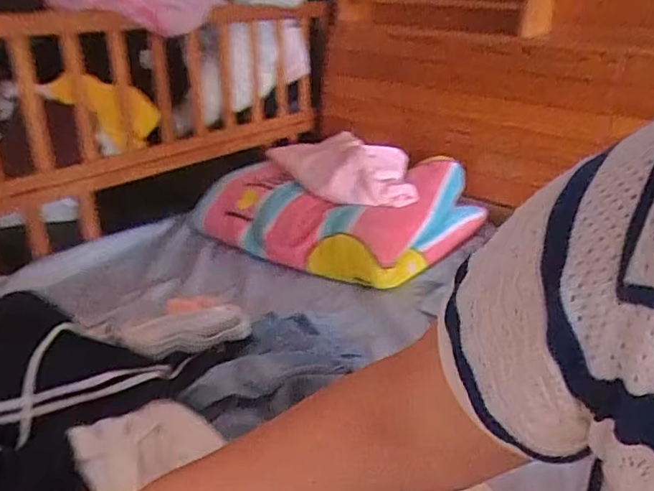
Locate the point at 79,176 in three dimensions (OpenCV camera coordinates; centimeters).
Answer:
(-46.2, -12.9, 105.6)

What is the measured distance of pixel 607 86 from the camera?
1.05 m

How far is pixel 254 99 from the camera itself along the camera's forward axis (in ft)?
4.29

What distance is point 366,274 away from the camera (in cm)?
105.6

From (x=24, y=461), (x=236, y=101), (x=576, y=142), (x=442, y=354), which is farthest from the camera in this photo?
(x=236, y=101)

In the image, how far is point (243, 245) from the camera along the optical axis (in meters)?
1.16

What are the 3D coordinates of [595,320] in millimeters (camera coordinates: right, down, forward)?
(101, 28, 206)

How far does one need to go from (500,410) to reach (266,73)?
3.865 ft

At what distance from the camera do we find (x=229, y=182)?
4.006 feet

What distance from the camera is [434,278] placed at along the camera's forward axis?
109.3 cm

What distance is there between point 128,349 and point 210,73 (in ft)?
2.24

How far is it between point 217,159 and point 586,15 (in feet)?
2.80

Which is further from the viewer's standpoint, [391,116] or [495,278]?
[391,116]

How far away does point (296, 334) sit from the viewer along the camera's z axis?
857 millimetres

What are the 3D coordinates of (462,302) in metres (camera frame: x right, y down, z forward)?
(0.069, 0.029, 0.281)

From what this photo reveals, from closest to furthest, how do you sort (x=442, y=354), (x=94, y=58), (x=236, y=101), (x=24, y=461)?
(x=442, y=354) → (x=24, y=461) → (x=94, y=58) → (x=236, y=101)

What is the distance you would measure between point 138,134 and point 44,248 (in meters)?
0.29

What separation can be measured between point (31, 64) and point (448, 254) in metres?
0.84

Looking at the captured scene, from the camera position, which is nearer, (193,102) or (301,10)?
(193,102)

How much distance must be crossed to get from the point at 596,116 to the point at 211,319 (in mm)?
843

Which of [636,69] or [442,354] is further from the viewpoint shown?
[636,69]

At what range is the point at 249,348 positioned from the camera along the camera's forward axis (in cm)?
80.7

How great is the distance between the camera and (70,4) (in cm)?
104.9
